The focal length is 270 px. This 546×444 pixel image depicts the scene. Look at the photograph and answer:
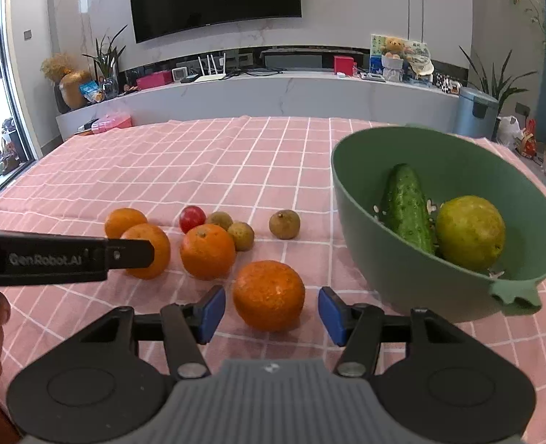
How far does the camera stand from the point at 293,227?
233mm

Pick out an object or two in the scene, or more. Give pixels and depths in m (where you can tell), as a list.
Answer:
- red tomato (193, 219)
- yellow-green fruit (470, 232): 0.161 m
- long white counter (277, 90): 1.519 m
- cucumber (405, 207): 0.197 m
- orange (160, 251): 0.205 m
- green bowl (353, 207): 0.144 m

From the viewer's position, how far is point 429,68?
1332 millimetres

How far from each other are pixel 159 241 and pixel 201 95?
1.676m

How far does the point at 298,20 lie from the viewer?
1402mm

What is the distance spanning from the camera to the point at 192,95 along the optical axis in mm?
1610

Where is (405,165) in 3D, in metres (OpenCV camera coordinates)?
(0.131, -0.057, 0.244)

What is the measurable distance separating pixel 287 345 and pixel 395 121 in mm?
1672

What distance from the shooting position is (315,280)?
0.673 ft

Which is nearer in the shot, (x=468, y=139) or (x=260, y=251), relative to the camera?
(x=260, y=251)

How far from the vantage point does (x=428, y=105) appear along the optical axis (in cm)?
135.3

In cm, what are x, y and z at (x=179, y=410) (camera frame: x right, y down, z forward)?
(-1.9, 3.9, 4.4)

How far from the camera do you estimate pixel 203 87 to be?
156.5cm

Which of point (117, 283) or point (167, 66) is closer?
point (117, 283)

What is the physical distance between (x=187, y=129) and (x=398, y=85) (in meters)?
1.377

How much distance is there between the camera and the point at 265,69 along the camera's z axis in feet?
5.441

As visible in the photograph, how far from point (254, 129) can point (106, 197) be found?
0.278 meters

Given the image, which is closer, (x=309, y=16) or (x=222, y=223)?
(x=222, y=223)
